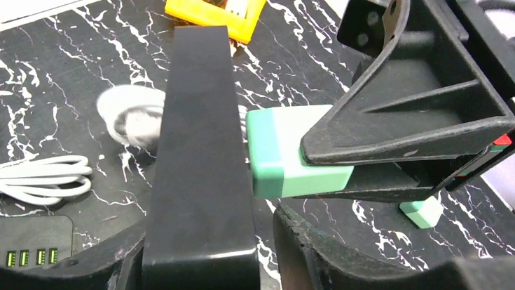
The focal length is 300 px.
### Left or right of the claw is the black power strip?
left

### How much farther forward along the gripper's pointing direction is the black power strip than the fingertips? [centimetres]
3.5

